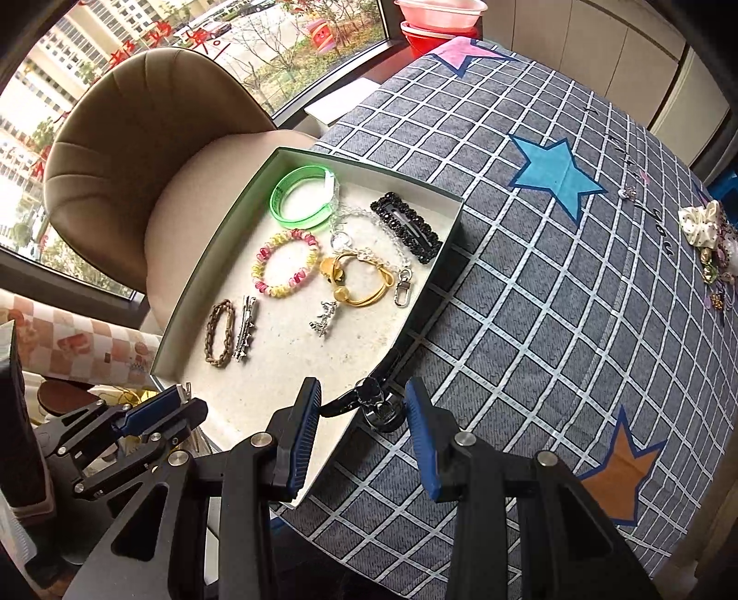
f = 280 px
Q1. Which is the more faraway one, the black clip at <376, 404> or the spot at <537, 146>? If something is missing from the image, reply "none".
A1. spot at <537, 146>

Q2. Point to the tablecloth. If something is missing from the image, reply "none".
A2. <554, 300>

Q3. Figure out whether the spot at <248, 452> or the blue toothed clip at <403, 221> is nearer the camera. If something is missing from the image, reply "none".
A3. none

Q4. Tell me the distance between the camera and the spot at <283, 153>. Give it in m. Leave out the unit.
A4. 0.271

Q5. Let me know the depth of the spot at <530, 325>. Give it in m. Leave out the unit.
A5. 0.212

